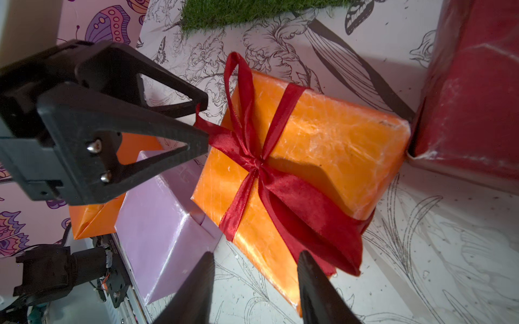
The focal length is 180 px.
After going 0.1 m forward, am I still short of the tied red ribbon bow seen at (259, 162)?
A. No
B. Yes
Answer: A
